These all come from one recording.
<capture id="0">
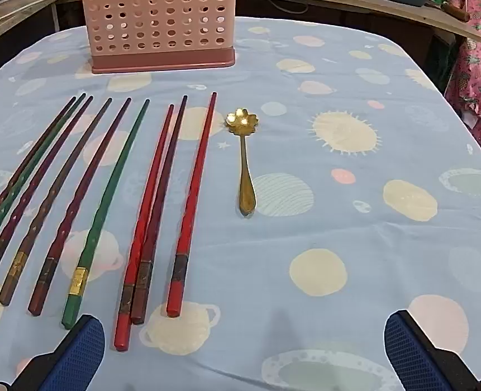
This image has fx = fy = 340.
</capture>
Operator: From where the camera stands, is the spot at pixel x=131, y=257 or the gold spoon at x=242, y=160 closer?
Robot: Pretty sure it's the spot at pixel x=131, y=257.
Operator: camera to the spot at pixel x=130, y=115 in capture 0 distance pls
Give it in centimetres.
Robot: 32.6 centimeters, roughly.
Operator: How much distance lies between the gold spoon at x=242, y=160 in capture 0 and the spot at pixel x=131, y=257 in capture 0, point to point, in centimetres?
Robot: That's roughly 12.2 centimeters.
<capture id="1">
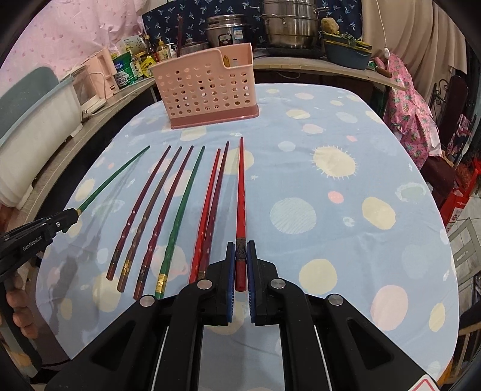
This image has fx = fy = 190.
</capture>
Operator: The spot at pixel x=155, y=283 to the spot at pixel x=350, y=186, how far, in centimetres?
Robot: 24.7 centimeters
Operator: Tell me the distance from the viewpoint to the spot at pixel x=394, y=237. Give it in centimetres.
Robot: About 15.1 centimeters.
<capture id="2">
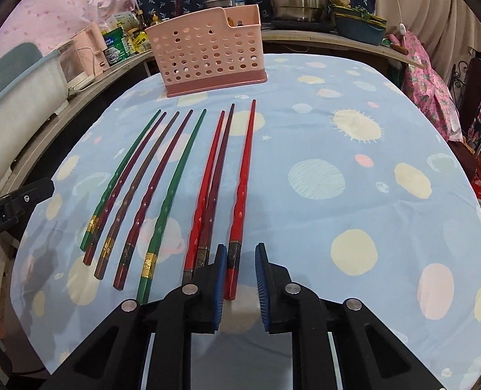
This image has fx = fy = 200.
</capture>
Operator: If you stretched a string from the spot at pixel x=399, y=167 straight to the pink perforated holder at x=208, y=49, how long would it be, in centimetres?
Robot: The distance is about 31.0 centimeters.
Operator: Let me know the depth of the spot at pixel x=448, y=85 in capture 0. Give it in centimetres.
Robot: About 86.3 centimeters.
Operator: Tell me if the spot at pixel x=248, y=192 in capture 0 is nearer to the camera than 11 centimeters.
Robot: No
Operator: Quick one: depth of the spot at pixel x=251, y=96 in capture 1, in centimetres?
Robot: I'd say 30.4 centimeters.
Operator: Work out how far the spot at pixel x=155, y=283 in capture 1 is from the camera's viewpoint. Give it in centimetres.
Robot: 16.3 centimeters.
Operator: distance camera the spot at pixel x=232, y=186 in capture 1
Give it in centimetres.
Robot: 22.8 centimeters from the camera.
